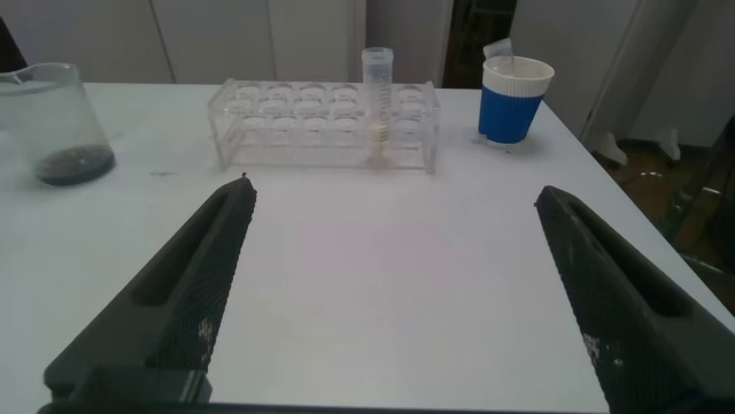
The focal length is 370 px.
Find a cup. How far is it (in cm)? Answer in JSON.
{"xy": [517, 76], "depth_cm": 43.5}
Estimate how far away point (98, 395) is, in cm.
6.1
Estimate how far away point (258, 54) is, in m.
1.325
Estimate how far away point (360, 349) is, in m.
0.252
